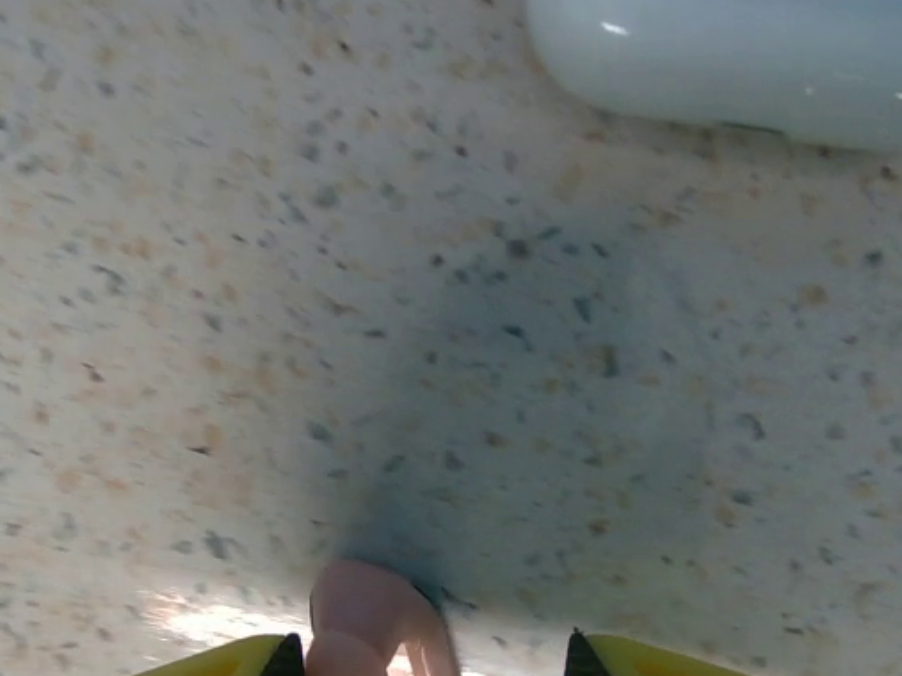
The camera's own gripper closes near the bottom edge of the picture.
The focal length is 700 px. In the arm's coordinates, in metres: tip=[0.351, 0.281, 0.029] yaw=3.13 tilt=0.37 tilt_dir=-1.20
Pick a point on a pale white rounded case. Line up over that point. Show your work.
Pale white rounded case: pixel (758, 57)
Going straight down, the gripper lands at: (446, 619)
Gap right in the picture ≈ 0.037 m
Gap up in the picture ≈ 0.074 m
Picture right, in the arm's axes = (cos(yaw), sin(yaw)) = (cos(3.13), sin(3.13)) = (-1.000, 0.012)
Picture up, in the arm's axes = (-sin(yaw), cos(yaw)) = (-0.012, -1.000)
Move = gap right * picture right + gap up * picture up = 0.037 * (-1.000, 0.012) + 0.074 * (-0.012, -1.000) = (-0.038, -0.074) m
New position = tip + move = (0.351, 0.281) + (-0.038, -0.074) = (0.313, 0.207) m
Distance to move = sqrt((-0.038)^2 + (-0.074)^2) = 0.083 m
Lined up before the move (within 0.02 m)? 0.083 >= 0.02, so no
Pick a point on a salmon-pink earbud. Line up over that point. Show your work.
Salmon-pink earbud: pixel (367, 639)
Going straight down, the gripper lands at: (446, 619)
Gap right in the picture ≈ -0.010 m
Gap up in the picture ≈ 0.001 m
Picture right, in the arm's axes = (cos(yaw), sin(yaw)) = (cos(3.13), sin(3.13)) = (-1.000, 0.012)
Picture up, in the arm's axes = (-sin(yaw), cos(yaw)) = (-0.012, -1.000)
Move = gap right * picture right + gap up * picture up = -0.010 * (-1.000, 0.012) + 0.001 * (-0.012, -1.000) = (0.010, -0.001) m
New position = tip + move = (0.351, 0.281) + (0.010, -0.001) = (0.361, 0.280) m
Distance to move = sqrt(0.010^2 + (-0.001)^2) = 0.010 m
Lined up before the move (within 0.02 m)? 0.010 < 0.02, so yes
